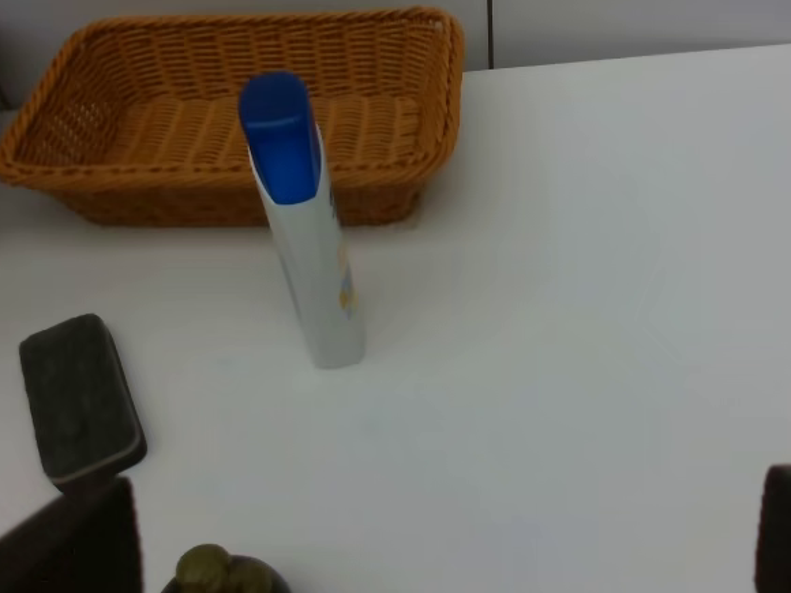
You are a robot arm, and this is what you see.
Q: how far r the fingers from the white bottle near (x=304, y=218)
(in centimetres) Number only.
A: 27.4
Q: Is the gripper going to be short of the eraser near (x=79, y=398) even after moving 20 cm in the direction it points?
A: Yes.
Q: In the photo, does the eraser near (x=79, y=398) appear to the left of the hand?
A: Yes.
